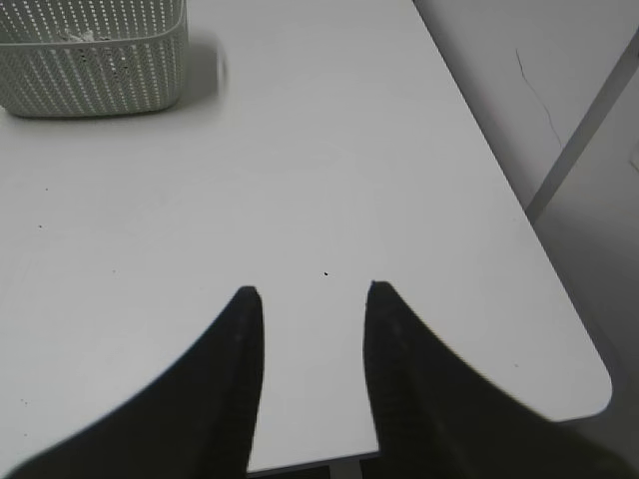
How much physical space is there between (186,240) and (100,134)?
0.526 feet

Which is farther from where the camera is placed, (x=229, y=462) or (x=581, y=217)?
(x=581, y=217)

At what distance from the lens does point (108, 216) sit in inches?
16.36

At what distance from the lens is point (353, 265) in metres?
0.394

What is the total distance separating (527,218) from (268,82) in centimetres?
30.0

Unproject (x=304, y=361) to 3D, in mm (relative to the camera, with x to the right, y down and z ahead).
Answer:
(-12, 98, 345)

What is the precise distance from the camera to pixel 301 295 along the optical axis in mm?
375

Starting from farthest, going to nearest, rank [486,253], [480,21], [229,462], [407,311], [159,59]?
[480,21] → [159,59] → [486,253] → [407,311] → [229,462]

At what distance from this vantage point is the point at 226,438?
73 mm

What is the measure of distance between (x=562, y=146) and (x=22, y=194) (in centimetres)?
46.5

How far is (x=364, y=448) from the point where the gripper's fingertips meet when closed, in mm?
228

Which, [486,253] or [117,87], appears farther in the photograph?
[117,87]

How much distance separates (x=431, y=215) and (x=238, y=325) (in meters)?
0.355

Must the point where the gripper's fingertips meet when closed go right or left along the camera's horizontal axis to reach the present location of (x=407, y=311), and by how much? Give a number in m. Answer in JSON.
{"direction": "right", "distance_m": 0.019}

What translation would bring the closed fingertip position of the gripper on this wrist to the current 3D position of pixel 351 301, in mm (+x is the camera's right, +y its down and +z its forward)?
(24, 36, 253)

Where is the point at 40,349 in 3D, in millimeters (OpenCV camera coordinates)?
(-195, 89, 343)

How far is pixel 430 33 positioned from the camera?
652 mm

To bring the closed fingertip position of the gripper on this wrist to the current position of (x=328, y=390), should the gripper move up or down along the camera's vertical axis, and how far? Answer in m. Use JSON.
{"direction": "down", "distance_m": 0.089}

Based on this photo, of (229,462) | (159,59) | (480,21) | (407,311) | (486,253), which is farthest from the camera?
(480,21)

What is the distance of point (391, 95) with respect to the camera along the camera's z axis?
0.530m

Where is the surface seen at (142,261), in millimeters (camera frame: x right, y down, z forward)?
(-142, 32, 388)

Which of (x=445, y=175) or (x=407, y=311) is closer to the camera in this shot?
(x=407, y=311)

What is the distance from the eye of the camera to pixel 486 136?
0.538 meters

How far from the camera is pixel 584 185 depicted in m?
0.401

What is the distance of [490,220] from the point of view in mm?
429

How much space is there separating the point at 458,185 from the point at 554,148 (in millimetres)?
86

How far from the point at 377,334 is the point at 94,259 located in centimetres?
34.3
